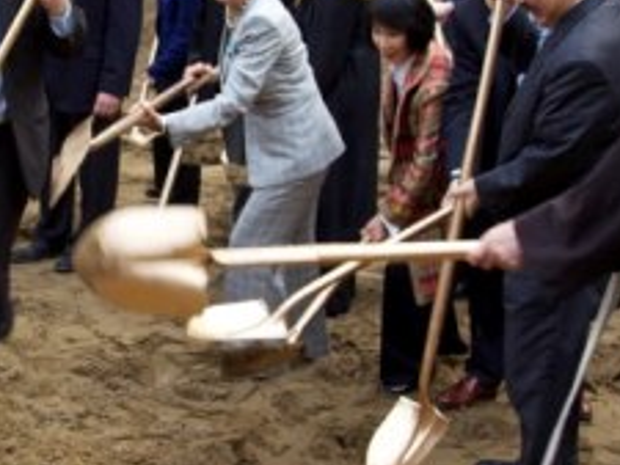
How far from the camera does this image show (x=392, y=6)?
4976 millimetres

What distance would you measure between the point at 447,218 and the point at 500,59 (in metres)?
0.70

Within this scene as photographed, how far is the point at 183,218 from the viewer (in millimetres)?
3301

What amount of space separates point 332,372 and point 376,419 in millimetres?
518

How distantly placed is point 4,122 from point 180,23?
7.47ft

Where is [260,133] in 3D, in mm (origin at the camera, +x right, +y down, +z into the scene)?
(-200, -397, 5312)

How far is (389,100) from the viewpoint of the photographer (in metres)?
5.26

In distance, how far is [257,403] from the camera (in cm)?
539

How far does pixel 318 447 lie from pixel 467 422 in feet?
2.18

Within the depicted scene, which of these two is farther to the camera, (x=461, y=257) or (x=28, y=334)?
(x=28, y=334)

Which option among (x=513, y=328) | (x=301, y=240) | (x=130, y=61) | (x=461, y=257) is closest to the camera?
(x=461, y=257)

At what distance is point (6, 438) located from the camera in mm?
4735

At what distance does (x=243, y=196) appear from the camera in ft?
19.8

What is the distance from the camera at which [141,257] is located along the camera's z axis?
3.22 meters

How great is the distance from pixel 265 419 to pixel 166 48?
2.55 metres

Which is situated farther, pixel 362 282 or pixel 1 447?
pixel 362 282

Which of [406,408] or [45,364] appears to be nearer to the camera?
[406,408]

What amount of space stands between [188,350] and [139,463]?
1270mm

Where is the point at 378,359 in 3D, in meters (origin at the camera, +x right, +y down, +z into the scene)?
(0.30, 0.56, 5.96)

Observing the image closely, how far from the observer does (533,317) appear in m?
4.33

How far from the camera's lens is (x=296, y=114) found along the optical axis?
528 centimetres

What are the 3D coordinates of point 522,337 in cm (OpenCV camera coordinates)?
(68, 34, 437)

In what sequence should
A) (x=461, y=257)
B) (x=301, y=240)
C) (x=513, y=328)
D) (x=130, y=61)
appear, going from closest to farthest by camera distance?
(x=461, y=257), (x=513, y=328), (x=301, y=240), (x=130, y=61)
